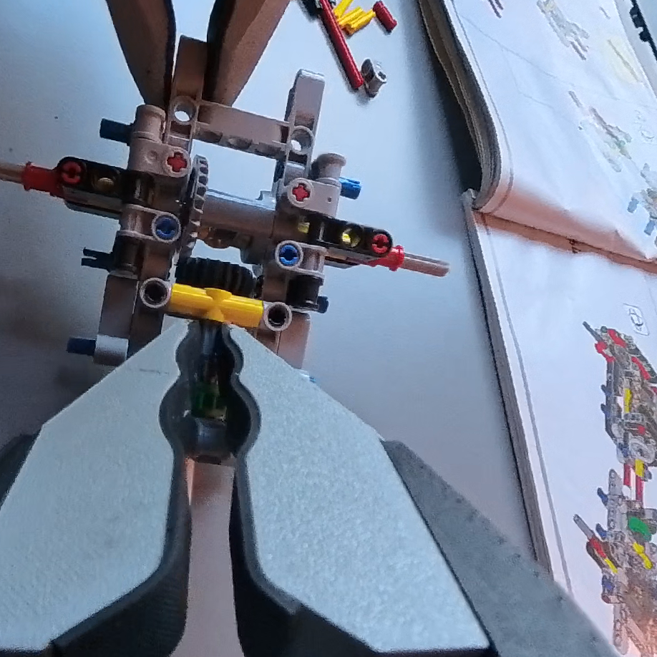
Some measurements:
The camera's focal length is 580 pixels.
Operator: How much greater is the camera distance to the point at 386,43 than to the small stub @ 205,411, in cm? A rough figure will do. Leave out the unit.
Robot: 18
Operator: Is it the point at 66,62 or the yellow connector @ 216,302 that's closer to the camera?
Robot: yellow connector @ 216,302
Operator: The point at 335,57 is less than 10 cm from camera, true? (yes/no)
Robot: no
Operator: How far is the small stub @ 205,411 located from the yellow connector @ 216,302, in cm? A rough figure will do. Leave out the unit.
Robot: 3
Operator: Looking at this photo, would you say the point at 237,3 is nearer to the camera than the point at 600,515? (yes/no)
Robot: yes
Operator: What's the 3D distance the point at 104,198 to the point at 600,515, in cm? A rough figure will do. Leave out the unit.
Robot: 23
